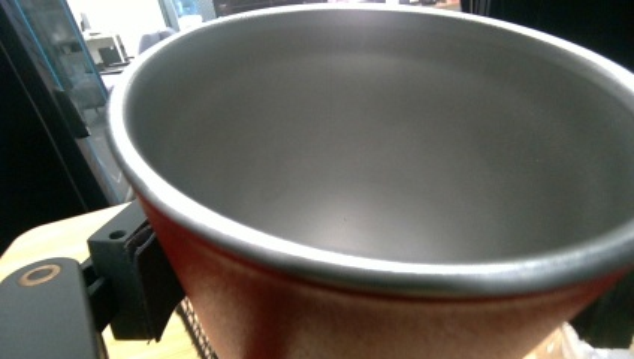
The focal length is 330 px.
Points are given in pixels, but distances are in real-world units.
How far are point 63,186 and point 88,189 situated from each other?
9.8 centimetres

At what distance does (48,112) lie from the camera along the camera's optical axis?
108.6cm

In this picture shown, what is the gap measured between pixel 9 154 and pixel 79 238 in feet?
3.098

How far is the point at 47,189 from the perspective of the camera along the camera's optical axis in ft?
3.673

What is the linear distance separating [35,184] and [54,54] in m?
0.515

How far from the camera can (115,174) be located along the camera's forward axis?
60.55 inches

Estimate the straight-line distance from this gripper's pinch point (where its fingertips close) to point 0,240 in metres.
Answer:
1.522

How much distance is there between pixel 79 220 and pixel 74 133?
96.9cm

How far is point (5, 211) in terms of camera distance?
1101 millimetres

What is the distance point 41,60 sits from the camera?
110.2 centimetres

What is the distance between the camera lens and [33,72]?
1040 mm

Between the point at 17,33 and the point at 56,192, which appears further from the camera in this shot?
the point at 56,192

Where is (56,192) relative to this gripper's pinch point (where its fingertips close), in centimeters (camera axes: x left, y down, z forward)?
(93.1, 3.6, 102.1)

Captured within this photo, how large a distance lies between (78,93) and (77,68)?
13.4 centimetres

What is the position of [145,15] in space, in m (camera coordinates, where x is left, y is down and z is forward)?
(1.624, -1.555, 3.050)

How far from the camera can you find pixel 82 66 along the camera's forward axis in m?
1.463

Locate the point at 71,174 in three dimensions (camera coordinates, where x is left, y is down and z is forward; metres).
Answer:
(0.897, -0.020, 1.172)

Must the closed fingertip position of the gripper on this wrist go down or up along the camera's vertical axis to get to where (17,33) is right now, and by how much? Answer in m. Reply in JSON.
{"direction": "up", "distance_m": 0.459}

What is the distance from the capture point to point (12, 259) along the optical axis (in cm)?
39.0

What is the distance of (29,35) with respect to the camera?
1.066 metres

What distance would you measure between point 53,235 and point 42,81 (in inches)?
37.04

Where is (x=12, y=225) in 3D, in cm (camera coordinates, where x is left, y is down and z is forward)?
(106.4, 15.8, 112.6)
